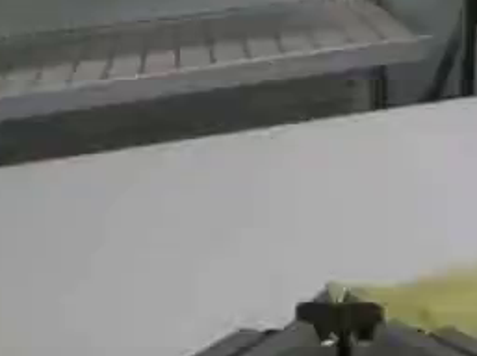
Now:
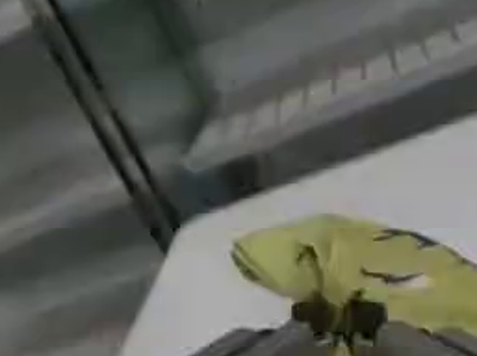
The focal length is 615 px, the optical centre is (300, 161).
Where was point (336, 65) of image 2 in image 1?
[83, 52]
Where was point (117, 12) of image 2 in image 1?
out of view
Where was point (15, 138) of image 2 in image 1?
out of view
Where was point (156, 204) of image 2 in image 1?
out of view
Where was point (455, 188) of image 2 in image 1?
[123, 220]
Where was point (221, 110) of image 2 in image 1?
out of view
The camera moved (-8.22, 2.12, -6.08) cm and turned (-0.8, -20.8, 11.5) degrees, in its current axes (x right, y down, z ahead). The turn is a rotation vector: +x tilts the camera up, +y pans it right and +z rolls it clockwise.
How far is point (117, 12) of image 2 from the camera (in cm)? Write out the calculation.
In image 1: out of view, so can't triangulate
Depth by eye ≈ 115.6 cm
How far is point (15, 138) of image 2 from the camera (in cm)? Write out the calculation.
In image 1: out of view, so can't triangulate
Depth by eye ≈ 152.0 cm
